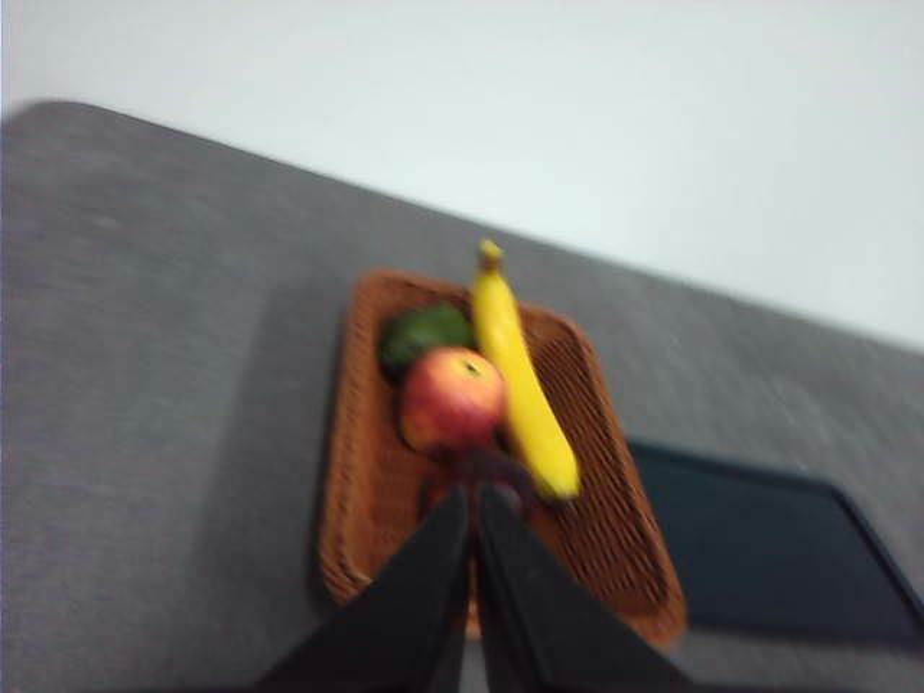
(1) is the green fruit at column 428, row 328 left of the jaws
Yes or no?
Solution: yes
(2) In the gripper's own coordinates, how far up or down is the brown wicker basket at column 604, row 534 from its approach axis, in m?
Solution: Go 0.179 metres down.
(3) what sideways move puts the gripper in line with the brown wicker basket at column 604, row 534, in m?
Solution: 0.080 metres to the right.
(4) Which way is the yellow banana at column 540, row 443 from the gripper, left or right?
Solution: Right.
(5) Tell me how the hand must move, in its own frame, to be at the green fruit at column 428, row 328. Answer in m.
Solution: The hand-frame displacement from the fingertips to the green fruit at column 428, row 328 is 0.033 metres to the left, 0.079 metres down and 0.336 metres forward.
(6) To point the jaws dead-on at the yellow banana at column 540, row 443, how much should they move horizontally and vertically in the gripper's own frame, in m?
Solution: Move 0.044 metres to the right and 0.140 metres down.
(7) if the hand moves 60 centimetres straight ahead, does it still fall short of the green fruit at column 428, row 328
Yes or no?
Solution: no
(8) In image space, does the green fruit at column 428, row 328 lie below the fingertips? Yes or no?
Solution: No.
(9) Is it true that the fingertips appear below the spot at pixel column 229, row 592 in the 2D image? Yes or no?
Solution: No.
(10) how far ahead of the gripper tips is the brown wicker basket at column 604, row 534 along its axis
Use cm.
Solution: 23.4 centimetres more.
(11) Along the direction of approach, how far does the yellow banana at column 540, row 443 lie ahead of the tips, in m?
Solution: About 0.278 metres along the axis.
